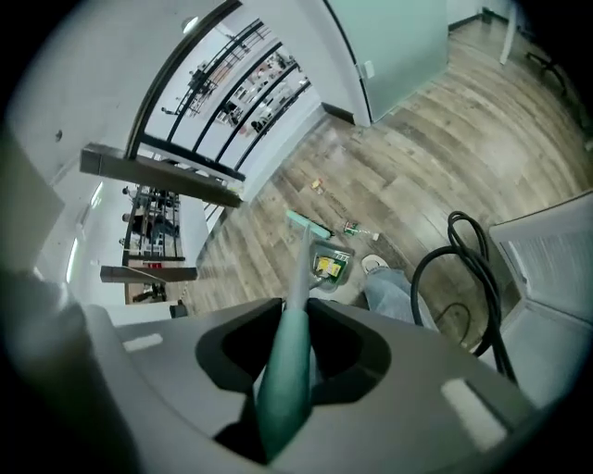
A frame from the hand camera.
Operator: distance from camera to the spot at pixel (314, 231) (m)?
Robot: ~0.608 metres
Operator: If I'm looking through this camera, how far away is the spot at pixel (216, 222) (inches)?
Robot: ~59.5 inches
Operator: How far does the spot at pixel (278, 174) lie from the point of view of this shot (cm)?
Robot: ~104.1 centimetres
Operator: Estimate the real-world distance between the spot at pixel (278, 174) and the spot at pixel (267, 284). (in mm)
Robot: ~843 millimetres
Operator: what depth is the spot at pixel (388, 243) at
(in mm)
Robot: ~605 millimetres
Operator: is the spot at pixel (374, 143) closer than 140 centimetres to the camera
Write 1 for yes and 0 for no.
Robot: 1
